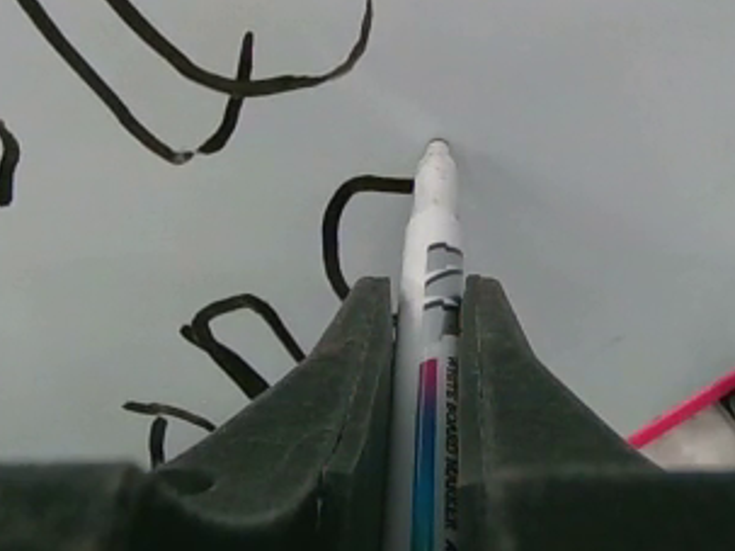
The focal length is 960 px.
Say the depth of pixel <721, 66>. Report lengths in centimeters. Roughly 18.9 centimeters from the viewpoint.
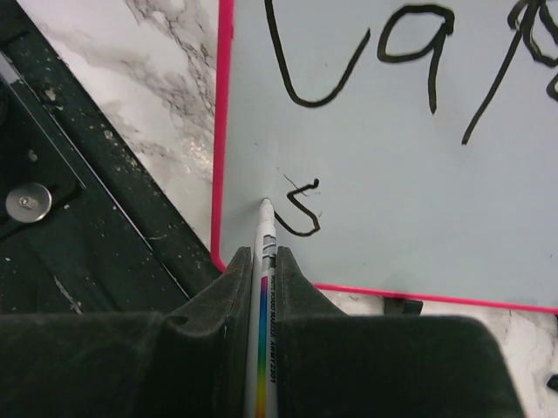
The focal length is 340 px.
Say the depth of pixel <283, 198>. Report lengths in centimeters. Roughly 18.6 centimeters from the viewpoint.
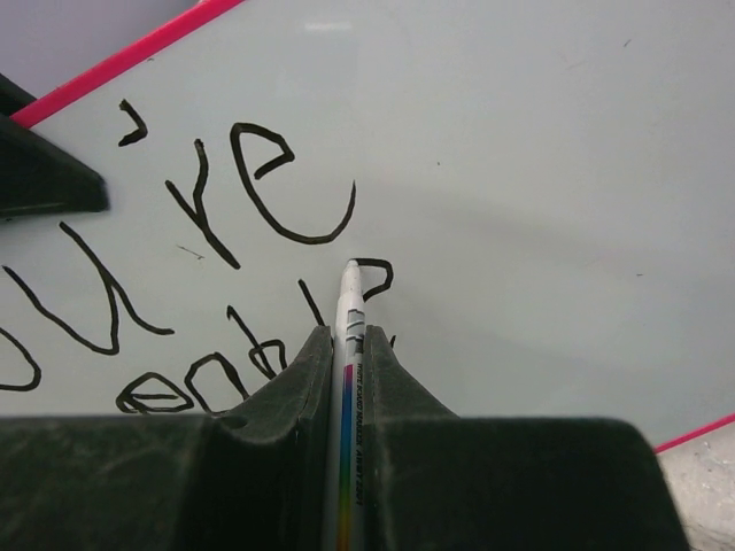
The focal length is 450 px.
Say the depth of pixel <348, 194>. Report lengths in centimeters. Roughly 17.3 centimeters from the viewpoint.
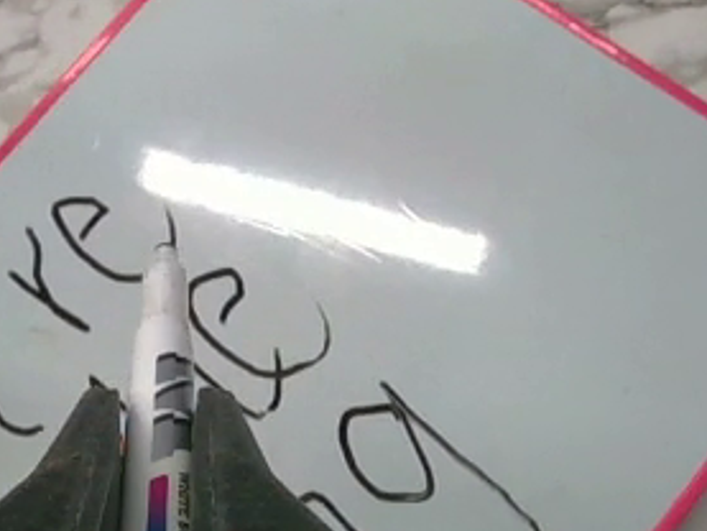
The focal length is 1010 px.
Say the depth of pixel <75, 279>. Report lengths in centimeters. Roughly 39.7 centimeters from the viewpoint.
